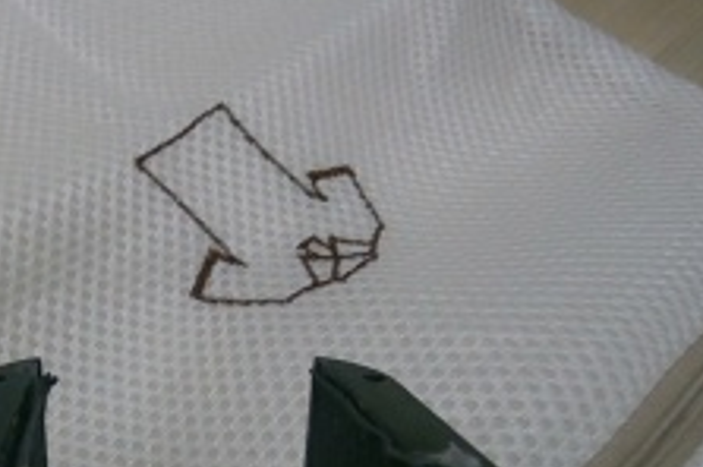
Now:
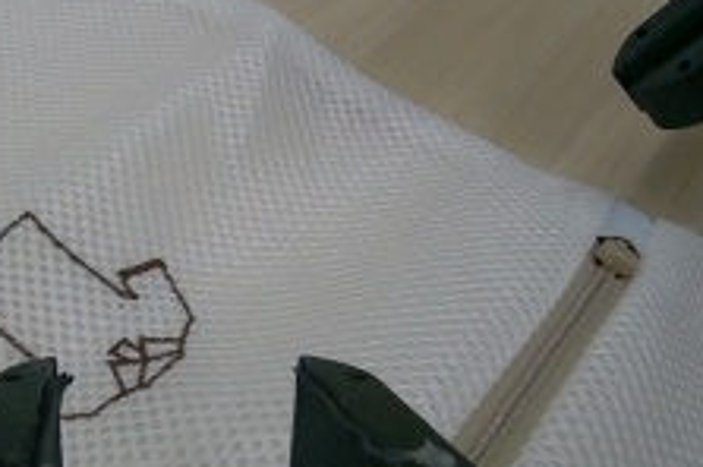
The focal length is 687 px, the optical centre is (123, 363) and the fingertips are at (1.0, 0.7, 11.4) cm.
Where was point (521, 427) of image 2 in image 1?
out of view
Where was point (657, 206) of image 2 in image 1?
out of view
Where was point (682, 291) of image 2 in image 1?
out of view
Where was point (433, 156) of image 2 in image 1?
[637, 96]
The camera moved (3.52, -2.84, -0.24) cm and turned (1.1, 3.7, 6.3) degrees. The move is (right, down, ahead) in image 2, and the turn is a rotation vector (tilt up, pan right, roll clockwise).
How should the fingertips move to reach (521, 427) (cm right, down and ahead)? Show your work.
In image 1: out of view, so can't triangulate
Depth by eye ≈ 17.3 cm
Right of the camera = (x - centre x) * depth / focal length = (521 - 123) * 17.3 / 687 = 10.0 cm
Down from the camera = (y - centre y) * depth / focal length = (427 - 363) * 17.3 / 687 = 1.6 cm
Offset = (right, down, depth) - fingertips = (10.0, 1.6, 17.3) - (1.0, 0.7, 11.4) = (9.0, 0.9, 5.9) cm
Between the fingers? no
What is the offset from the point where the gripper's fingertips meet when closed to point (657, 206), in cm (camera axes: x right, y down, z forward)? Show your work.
In image 1: out of view, so can't triangulate
Depth by eye ≈ 23.3 cm
Right of the camera ≈ 18.3 cm
Down from the camera ≈ -5.4 cm
Offset = (right, down, depth) - fingertips = (18.3, -5.4, 23.3) - (1.0, 0.7, 11.4) = (17.3, -6.1, 11.9) cm
Between the fingers? no
